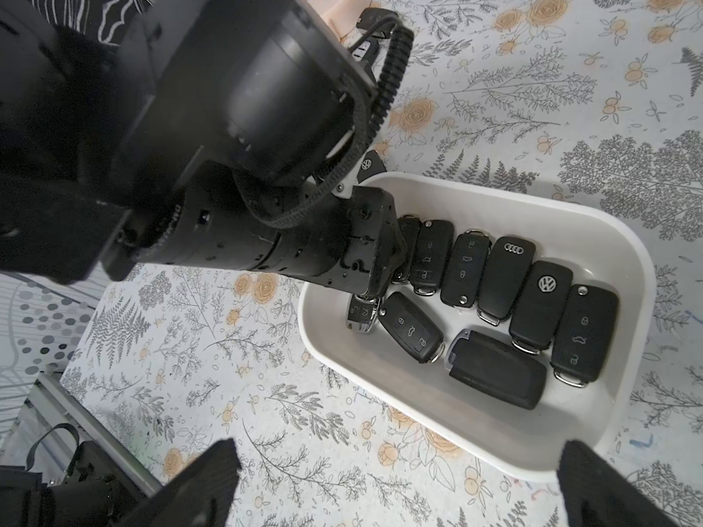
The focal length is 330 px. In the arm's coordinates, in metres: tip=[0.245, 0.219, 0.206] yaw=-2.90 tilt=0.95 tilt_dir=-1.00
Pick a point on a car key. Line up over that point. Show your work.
Car key: at (586, 327)
Where the gripper would land: (487, 442)
Error right in the image ≈ 0.070 m
Error up in the image ≈ 0.069 m
Image right, in the arm's axes = (cos(yaw), sin(yaw)) = (cos(-2.90), sin(-2.90)) = (-0.971, -0.239)
Image up, in the arm's axes = (-sin(yaw), cos(yaw)) = (0.239, -0.971)
Move = error right × image right + error up × image up = 0.070 × (-0.971, -0.239) + 0.069 × (0.239, -0.971) = (-0.051, -0.084) m
New position = tip + move = (0.245, 0.219) + (-0.051, -0.084) = (0.194, 0.135) m
Distance to move = √((-0.051)² + (-0.084)²) = 0.098 m
Lined up before moving (within 0.02 m)? 0.098 ≥ 0.02, so no
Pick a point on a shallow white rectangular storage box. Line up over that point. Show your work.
Shallow white rectangular storage box: at (516, 437)
Where the gripper would land: (487, 442)
Error right in the image ≈ 0.012 m
Error up in the image ≈ 0.001 m
Image right, in the arm's axes = (cos(yaw), sin(yaw)) = (cos(-2.90), sin(-2.90)) = (-0.971, -0.239)
Image up, in the arm's axes = (-sin(yaw), cos(yaw)) = (0.239, -0.971)
Move = error right × image right + error up × image up = 0.012 × (-0.971, -0.239) + 0.001 × (0.239, -0.971) = (-0.011, -0.004) m
New position = tip + move = (0.245, 0.219) + (-0.011, -0.004) = (0.234, 0.215) m
Distance to move = √((-0.011)² + (-0.004)²) = 0.012 m
Lined up before moving (within 0.02 m)? 0.012 < 0.02, so yes
